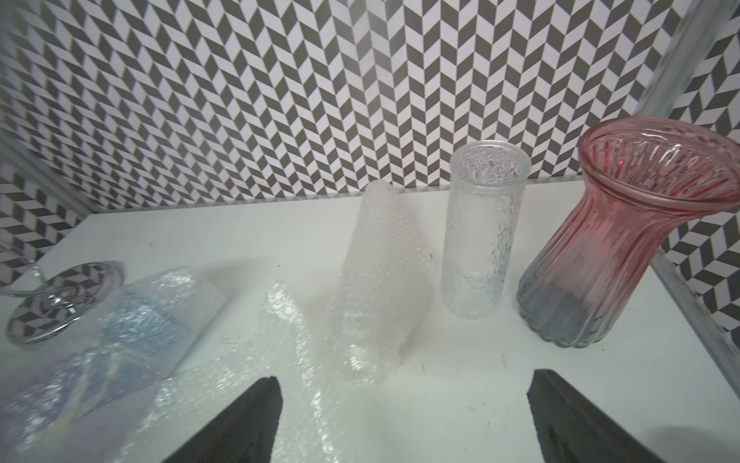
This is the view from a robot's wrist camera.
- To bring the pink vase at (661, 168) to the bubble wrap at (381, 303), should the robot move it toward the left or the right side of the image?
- Left
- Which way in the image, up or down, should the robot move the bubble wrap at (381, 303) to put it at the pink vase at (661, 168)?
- Up
